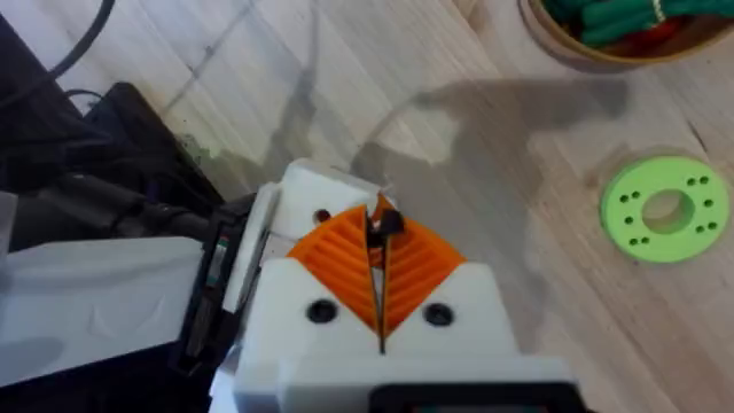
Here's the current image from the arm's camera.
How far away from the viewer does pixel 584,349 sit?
around 39 cm
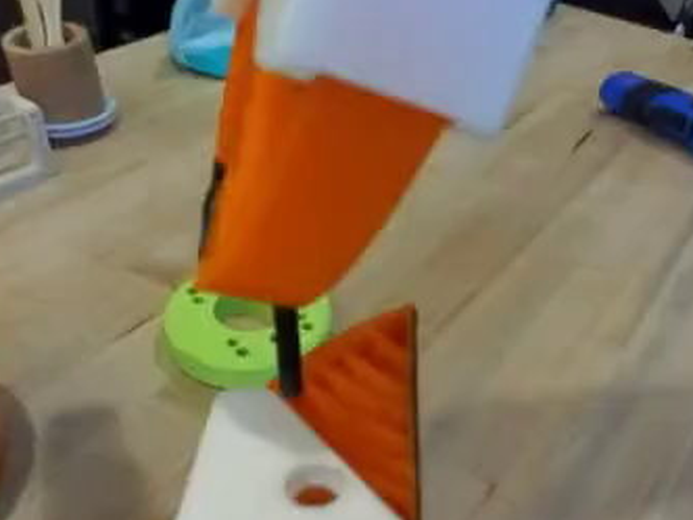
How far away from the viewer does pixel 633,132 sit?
around 65 cm
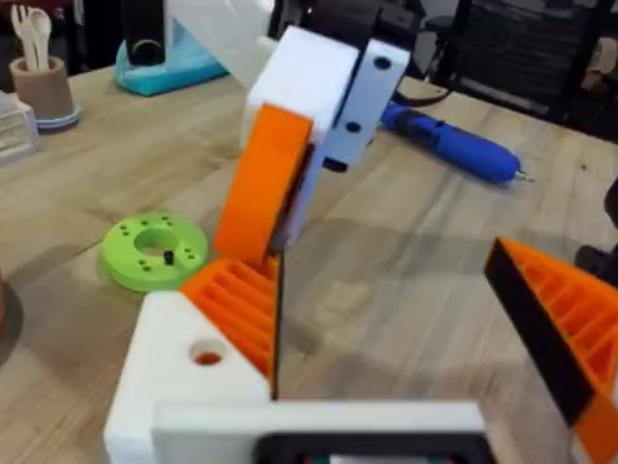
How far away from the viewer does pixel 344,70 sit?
around 19 cm
